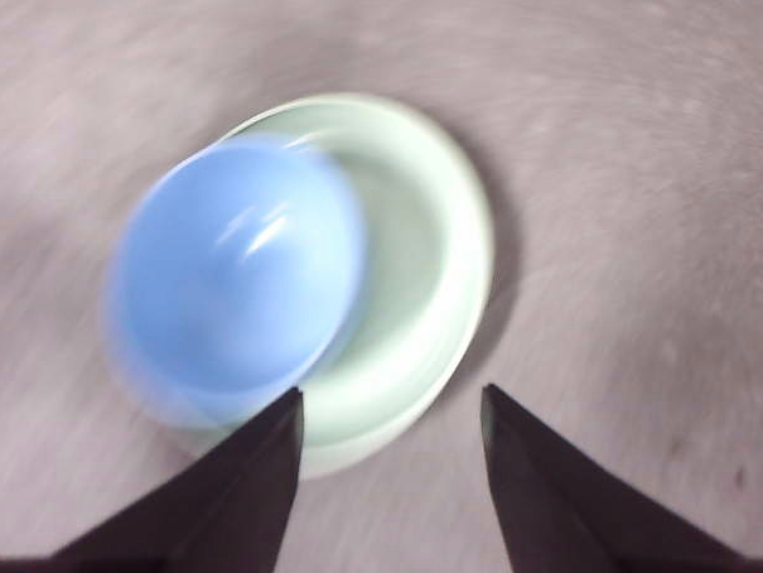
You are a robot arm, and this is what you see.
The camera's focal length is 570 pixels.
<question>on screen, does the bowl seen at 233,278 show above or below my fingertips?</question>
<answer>above</answer>
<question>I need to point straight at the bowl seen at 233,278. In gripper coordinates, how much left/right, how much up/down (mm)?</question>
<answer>87 left; 47 down</answer>
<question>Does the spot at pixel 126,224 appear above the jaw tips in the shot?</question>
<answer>yes</answer>
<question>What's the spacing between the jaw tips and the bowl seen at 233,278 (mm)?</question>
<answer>212</answer>
